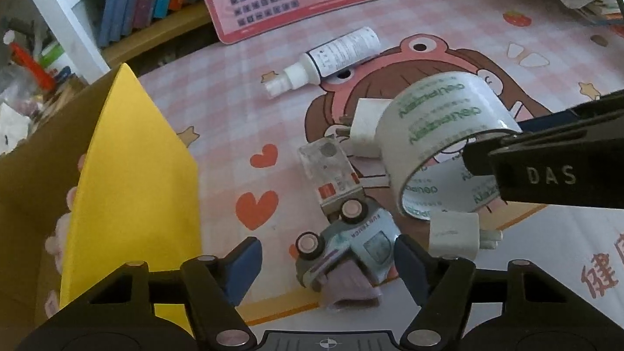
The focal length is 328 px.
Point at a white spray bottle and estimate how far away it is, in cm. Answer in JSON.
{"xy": [329, 61], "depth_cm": 28.8}
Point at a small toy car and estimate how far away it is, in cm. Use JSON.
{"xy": [351, 249], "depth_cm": 16.1}
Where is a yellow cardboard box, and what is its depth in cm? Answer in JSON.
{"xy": [123, 177], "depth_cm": 15.3}
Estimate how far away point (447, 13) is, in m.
0.351
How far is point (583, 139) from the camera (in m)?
0.068
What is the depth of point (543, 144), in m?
0.082
